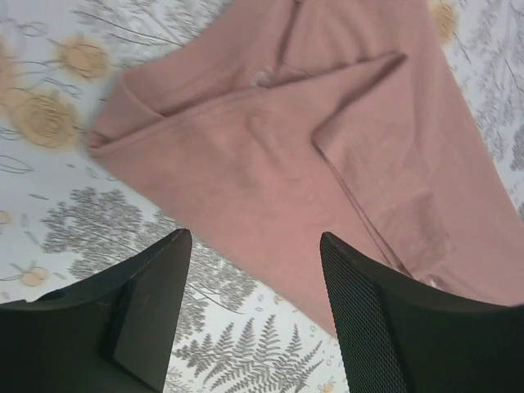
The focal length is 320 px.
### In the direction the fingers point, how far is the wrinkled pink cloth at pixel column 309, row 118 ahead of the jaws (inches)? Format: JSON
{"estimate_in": 4.0}

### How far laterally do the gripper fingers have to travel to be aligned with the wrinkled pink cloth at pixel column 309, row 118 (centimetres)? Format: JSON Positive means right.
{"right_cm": 3.8}

